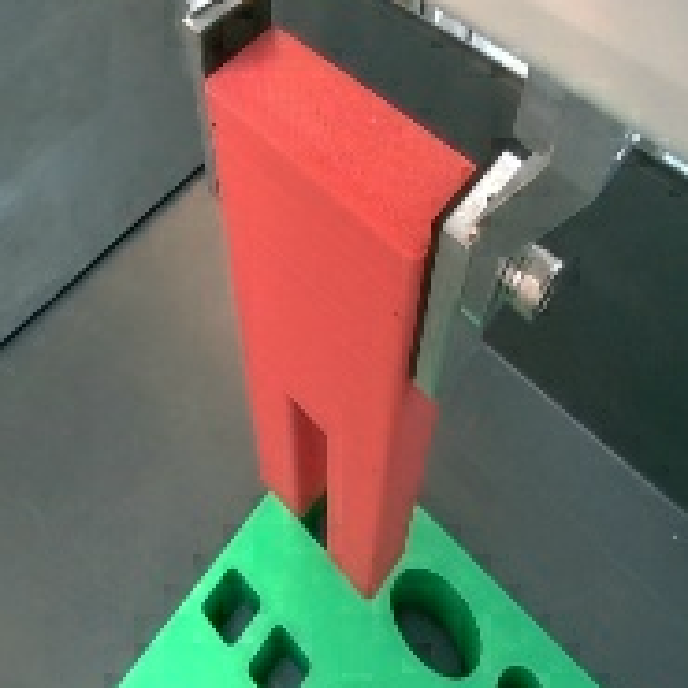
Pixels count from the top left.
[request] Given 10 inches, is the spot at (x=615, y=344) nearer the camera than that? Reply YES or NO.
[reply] NO
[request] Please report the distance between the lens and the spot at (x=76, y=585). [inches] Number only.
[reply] 15
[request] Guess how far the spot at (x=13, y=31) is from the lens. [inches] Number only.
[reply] 18
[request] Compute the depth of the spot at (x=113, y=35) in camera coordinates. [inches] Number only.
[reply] 20
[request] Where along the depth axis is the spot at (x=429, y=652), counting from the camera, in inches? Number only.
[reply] 14
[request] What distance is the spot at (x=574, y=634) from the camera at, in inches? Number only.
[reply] 15
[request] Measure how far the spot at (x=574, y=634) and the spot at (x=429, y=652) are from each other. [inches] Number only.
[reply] 4
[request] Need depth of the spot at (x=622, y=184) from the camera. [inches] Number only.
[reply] 14
